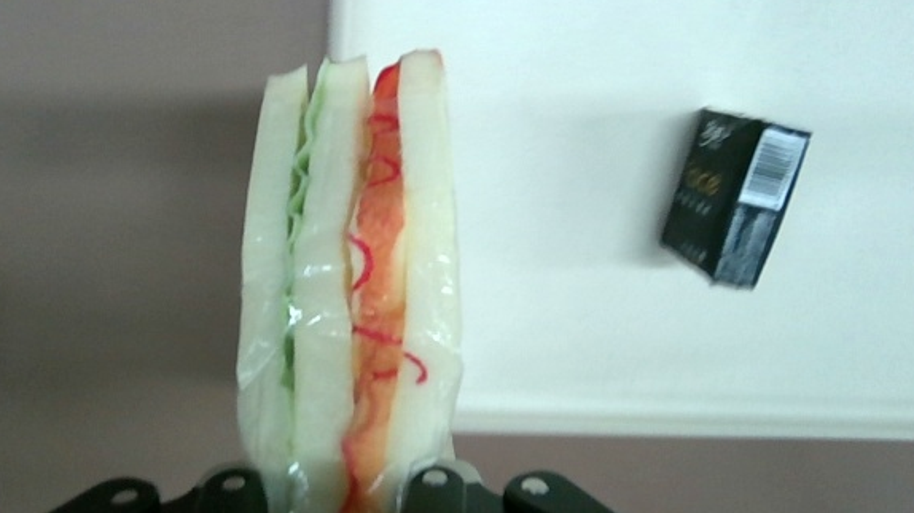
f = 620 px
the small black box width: 0.053 m
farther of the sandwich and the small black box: the small black box
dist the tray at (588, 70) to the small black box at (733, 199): 0.089 m
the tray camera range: 0.300 m
